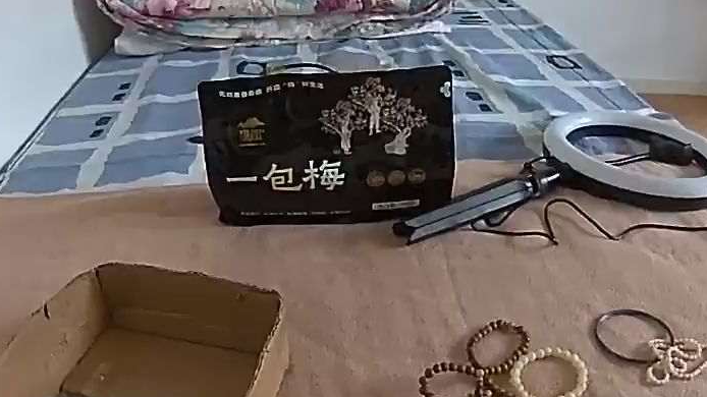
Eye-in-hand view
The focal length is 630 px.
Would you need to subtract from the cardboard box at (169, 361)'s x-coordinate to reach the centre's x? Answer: no
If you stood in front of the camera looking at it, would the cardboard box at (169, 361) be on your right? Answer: yes
